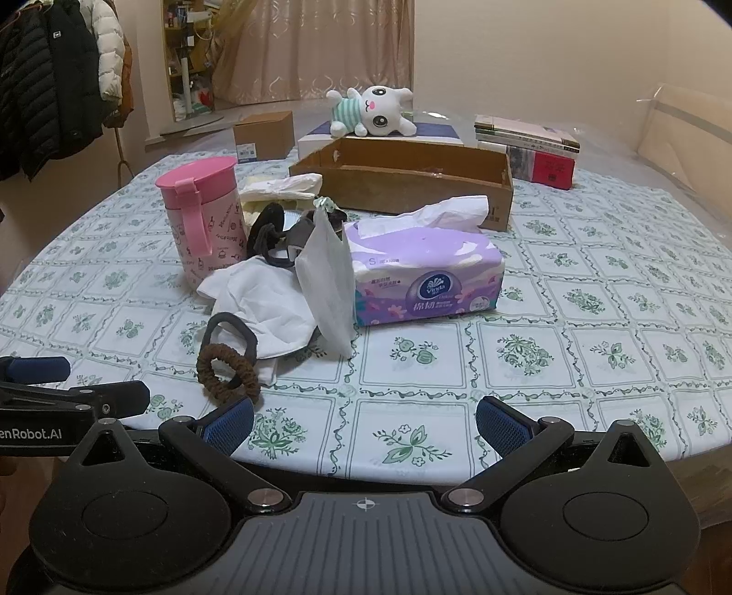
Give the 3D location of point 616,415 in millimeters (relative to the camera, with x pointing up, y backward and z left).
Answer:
(-83, -220, -209)

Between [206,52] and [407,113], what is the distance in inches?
80.41

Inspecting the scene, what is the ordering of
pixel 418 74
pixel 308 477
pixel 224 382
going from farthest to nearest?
1. pixel 418 74
2. pixel 224 382
3. pixel 308 477

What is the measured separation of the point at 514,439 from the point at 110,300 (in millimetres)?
458

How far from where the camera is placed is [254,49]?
67.25 inches

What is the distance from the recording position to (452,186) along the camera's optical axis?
427 millimetres

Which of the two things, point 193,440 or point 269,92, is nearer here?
point 193,440

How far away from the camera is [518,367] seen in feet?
0.879

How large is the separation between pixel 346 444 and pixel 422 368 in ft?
0.294

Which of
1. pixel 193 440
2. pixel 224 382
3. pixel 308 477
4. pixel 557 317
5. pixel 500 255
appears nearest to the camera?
pixel 193 440

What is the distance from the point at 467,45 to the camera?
1.087 metres

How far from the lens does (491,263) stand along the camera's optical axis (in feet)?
0.918

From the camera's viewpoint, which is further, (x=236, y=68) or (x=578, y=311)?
(x=236, y=68)

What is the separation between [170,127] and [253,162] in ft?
4.477

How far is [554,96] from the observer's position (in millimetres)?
1163

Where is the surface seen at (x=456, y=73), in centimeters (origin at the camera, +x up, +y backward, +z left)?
(106.6, -119.0, -40.2)

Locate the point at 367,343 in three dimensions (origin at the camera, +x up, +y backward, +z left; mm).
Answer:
(-23, -294, -2)

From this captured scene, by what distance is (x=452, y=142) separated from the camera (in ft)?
2.061

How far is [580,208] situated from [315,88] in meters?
2.048

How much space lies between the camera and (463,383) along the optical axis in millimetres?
260

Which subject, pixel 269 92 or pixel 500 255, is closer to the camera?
pixel 500 255

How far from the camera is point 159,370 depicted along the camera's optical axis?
0.273 m

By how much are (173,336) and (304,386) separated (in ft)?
0.507
